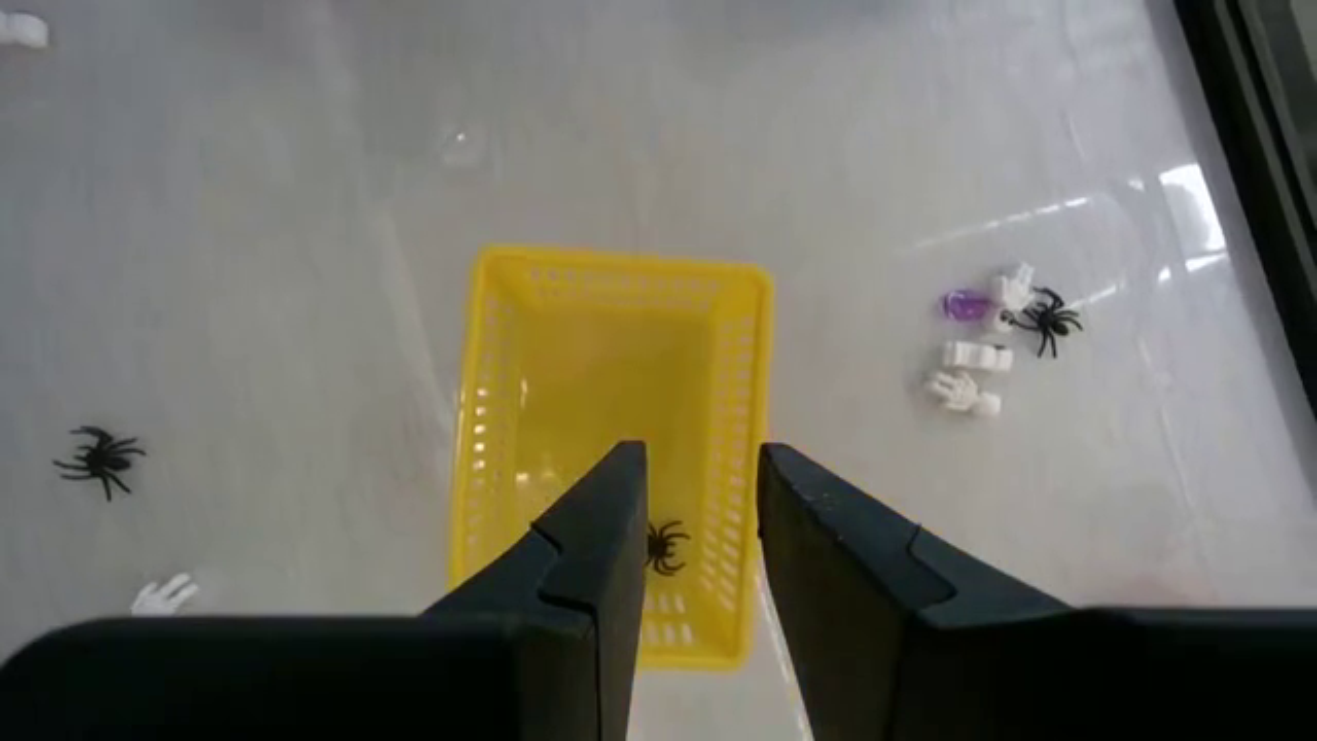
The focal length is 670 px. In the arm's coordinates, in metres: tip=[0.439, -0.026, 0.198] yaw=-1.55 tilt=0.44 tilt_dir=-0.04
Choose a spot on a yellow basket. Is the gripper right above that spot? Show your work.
Yellow basket: at (725, 412)
Going straight down, the gripper lands at: (666, 441)
Offset right in the image ≈ 0.023 m
Offset up in the image ≈ 0.014 m
Image right, in the arm's axes = (cos(yaw), sin(yaw)) = (cos(-1.55), sin(-1.55)) = (0.021, -1.000)
Image up, in the arm's axes = (-sin(yaw), cos(yaw)) = (1.000, 0.021)
Move = offset right · image right + offset up · image up = 0.023 · (0.021, -1.000) + 0.014 · (1.000, 0.021) = (0.014, -0.023) m
Target = tip + move = (0.439, -0.026) + (0.014, -0.023) = (0.453, -0.049) m
Distance to move = √(0.014² + (-0.023)²) = 0.027 m
Lined up (within 0.02 m)? 0.027 ≥ 0.02, so no
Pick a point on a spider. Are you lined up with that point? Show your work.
Spider: at (663, 546)
Going straight down, the gripper lands at: (666, 441)
Offset right in the image ≈ -0.002 m
Offset up in the image ≈ -0.046 m
Image right, in the arm's axes = (cos(yaw), sin(yaw)) = (cos(-1.55), sin(-1.55)) = (0.021, -1.000)
Image up, in the arm's axes = (-sin(yaw), cos(yaw)) = (1.000, 0.021)
Move = offset right · image right + offset up · image up = -0.002 · (0.021, -1.000) + (-0.046) · (1.000, 0.021) = (-0.046, 0.001) m
Target = tip + move = (0.439, -0.026) + (-0.046, 0.001) = (0.393, -0.025) m
Distance to move = √((-0.046)² + 0.001²) = 0.046 m
Lined up (within 0.02 m)? 0.046 ≥ 0.02, so no
